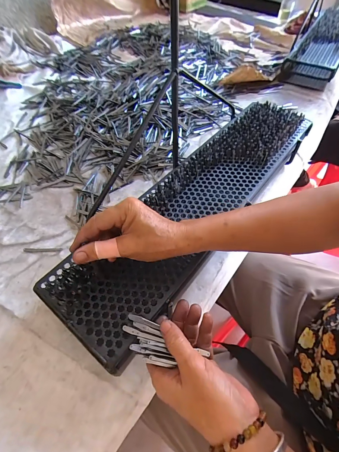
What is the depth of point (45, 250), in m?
0.40
